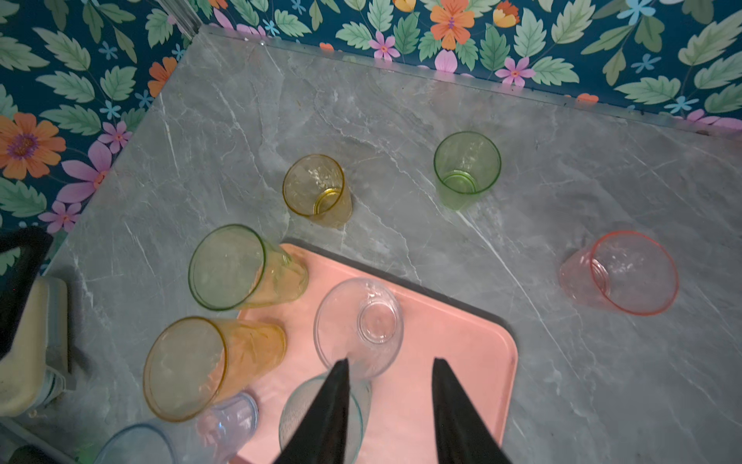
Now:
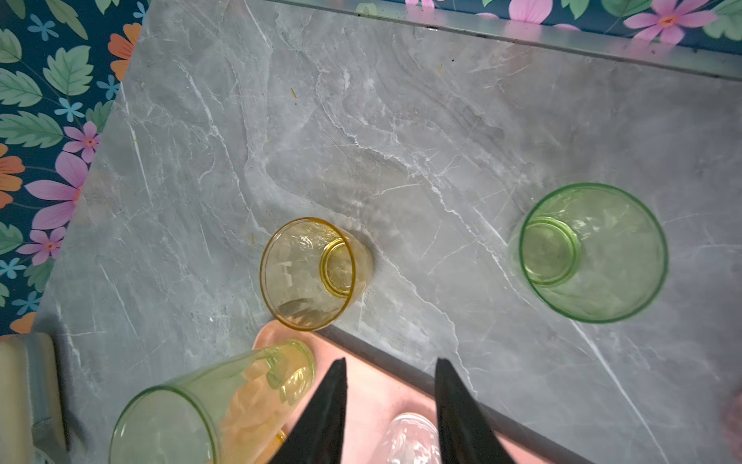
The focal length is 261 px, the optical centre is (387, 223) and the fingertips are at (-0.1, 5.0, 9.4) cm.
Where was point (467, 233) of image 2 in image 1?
[413, 184]
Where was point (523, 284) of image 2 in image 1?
[447, 210]
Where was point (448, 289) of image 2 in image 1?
[401, 218]
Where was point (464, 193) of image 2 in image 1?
[411, 161]
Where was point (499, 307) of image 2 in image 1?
[433, 226]
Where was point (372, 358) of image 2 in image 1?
[350, 264]
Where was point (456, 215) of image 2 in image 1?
[406, 174]
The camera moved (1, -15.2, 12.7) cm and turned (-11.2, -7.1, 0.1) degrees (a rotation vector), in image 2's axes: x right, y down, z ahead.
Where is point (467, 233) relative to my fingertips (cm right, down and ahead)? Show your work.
Match in image 1: (413, 184)
Lens distortion: small
Corrected for the turn = (413, 184) rotated by (11.2, 7.1, -0.1) degrees = (448, 128)
Parallax in y = 128 − 233 = -105 px
Pixels from centre = 128 − 223 = -95 px
Depth = (focal length × move down − pixels from centre × move ahead) / parallax = (261 × (-15.2) − (-95) × 12.7) / (-105) = (-3967.2 − (-1206.5)) / (-105) = -2760.7 / (-105) = 26.3 cm
Right of the camera = (x − centre x) × depth / focal length = (467 − 387) × 26.3 / 261 = 8.1 cm
Down from the camera = (y − centre y) × depth / focal length = (233 − 223) × 26.3 / 261 = 1.0 cm
From the fingertips = (right, down, depth) − fingertips = (8.1, 1.0, 26.3) − (-0.1, 5.0, 9.4) = (8.2, -4.0, 16.9) cm
Would closing now pinch that exact spot? no
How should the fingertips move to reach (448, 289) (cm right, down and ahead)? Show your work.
Match in image 1: (401, 218)
Lens distortion: small
Corrected for the turn = (401, 218) rotated by (11.2, 7.1, -0.1) degrees = (435, 166)
Parallax in y = 166 − 289 = -123 px
Pixels from centre = 166 − 223 = -57 px
Depth = (focal length × move down − pixels from centre × move ahead) / parallax = (261 × (-15.2) − (-57) × 12.7) / (-123) = (-3967.2 − (-723.9)) / (-123) = -3243.3 / (-123) = 26.4 cm
Right of the camera ≈ 6.2 cm
Down from the camera ≈ 6.2 cm
From the fingertips = (right, down, depth) − fingertips = (6.2, 6.2, 26.4) − (-0.1, 5.0, 9.4) = (6.3, 1.2, 17.0) cm
Would closing now pinch that exact spot? no
